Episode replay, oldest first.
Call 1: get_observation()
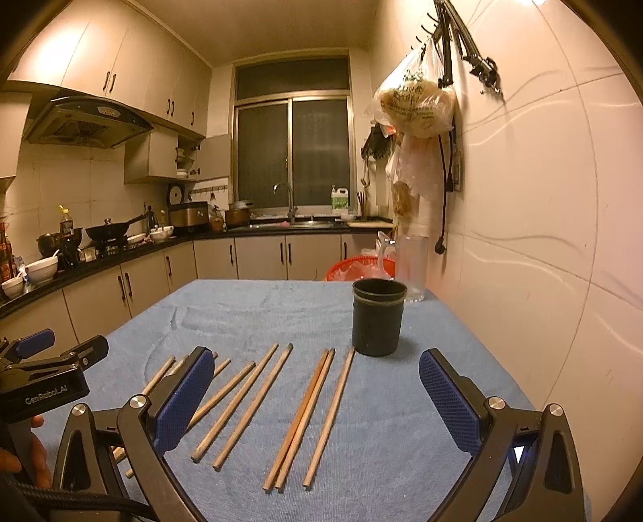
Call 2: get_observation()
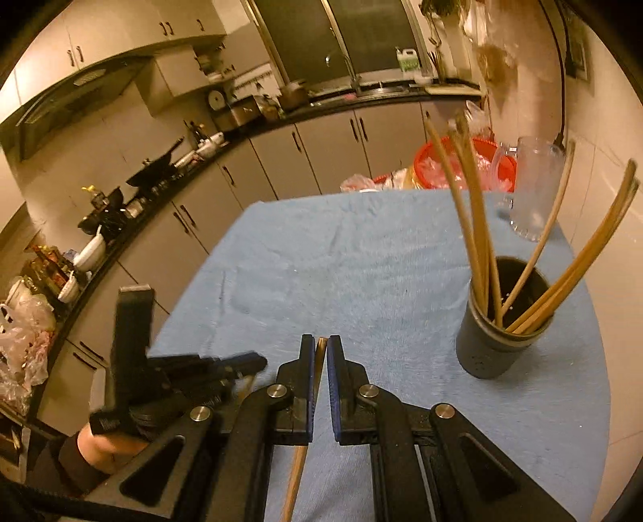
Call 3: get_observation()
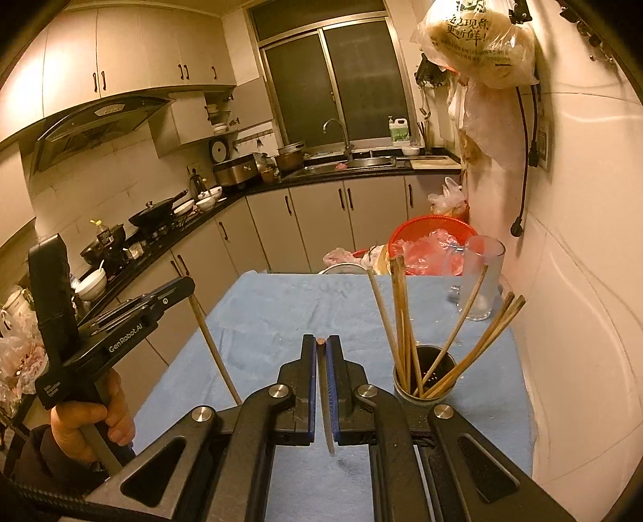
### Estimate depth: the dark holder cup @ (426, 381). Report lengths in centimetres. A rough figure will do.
28 centimeters.

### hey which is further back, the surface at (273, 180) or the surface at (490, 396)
The surface at (273, 180).

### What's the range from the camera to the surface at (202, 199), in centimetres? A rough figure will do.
141 centimeters.

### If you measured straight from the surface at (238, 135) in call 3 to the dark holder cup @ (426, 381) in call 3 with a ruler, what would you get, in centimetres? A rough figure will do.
231 centimeters.

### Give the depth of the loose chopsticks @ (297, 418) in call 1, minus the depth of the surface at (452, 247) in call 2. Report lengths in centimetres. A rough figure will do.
-9 centimeters.

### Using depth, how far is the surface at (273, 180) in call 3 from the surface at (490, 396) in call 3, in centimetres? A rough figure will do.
169 centimeters.

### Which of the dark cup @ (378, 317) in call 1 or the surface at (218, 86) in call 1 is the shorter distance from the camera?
The dark cup @ (378, 317) in call 1.

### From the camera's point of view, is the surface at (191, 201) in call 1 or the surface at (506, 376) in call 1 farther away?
The surface at (191, 201) in call 1.

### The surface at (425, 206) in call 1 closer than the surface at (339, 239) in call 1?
Yes.

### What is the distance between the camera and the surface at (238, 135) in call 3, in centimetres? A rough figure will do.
188 centimeters.

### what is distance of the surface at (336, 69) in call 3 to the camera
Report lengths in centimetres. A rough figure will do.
142 centimeters.

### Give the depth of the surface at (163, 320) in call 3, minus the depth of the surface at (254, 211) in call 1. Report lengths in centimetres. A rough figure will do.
-115 centimeters.

